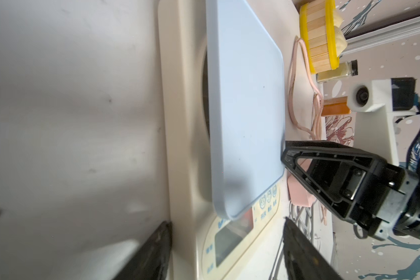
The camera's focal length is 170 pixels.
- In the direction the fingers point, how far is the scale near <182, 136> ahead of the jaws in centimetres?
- about 1.4 centimetres
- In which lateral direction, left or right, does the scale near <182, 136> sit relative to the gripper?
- left
